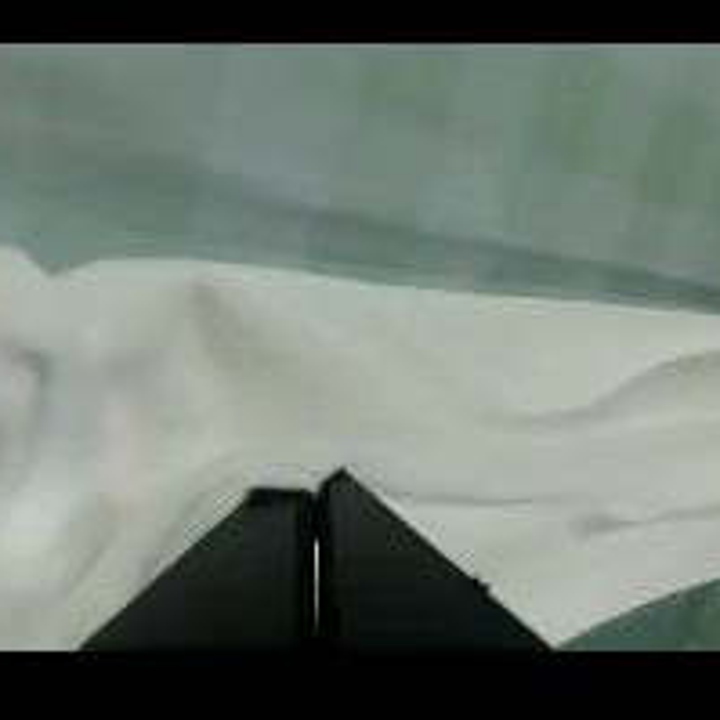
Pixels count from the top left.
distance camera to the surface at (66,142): 7 inches
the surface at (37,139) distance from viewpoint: 7 inches
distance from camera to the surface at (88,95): 7 inches
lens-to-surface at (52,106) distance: 7 inches
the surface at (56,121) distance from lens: 7 inches
